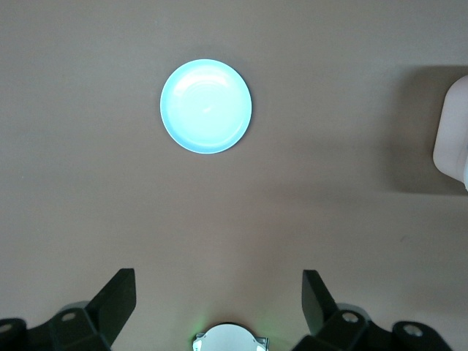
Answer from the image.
To fit around the light blue plate, the fingers should spread 18.4 cm.
Looking through the camera, the light blue plate is about 57.3 cm away.
